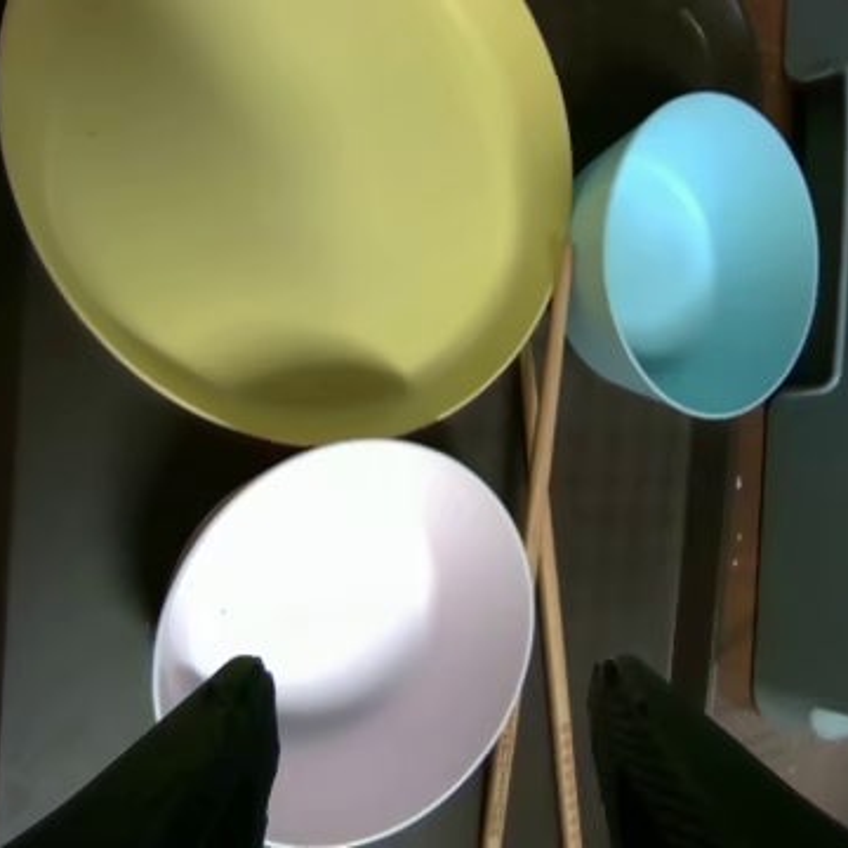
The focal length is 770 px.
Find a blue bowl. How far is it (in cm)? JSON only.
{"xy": [696, 236], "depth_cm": 33.3}
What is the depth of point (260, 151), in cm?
24.3
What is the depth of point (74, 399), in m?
0.22
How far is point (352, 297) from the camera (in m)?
0.26
